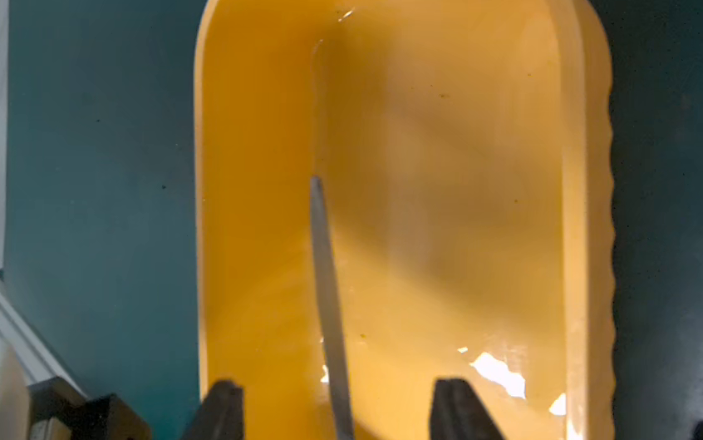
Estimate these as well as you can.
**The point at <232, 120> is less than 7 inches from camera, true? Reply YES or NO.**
NO

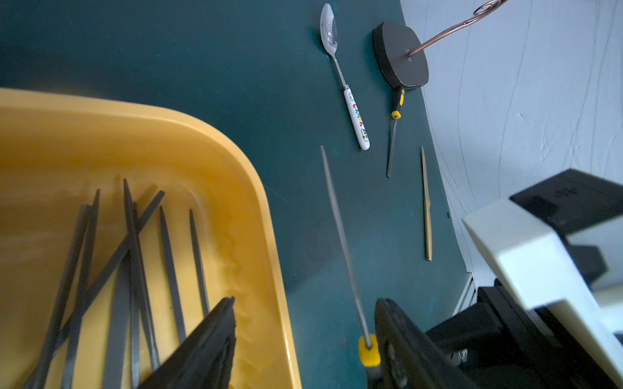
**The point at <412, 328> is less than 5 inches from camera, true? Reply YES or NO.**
YES

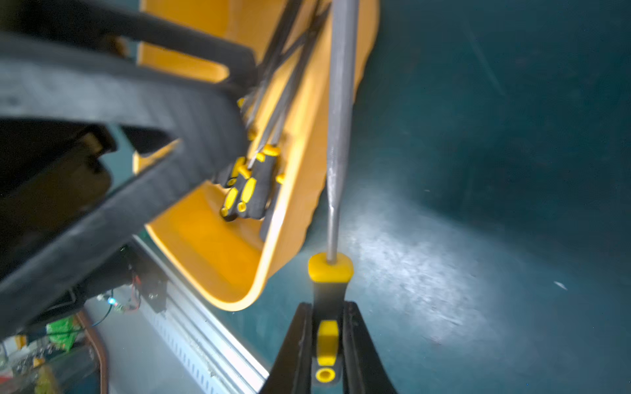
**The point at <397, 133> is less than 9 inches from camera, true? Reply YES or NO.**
YES

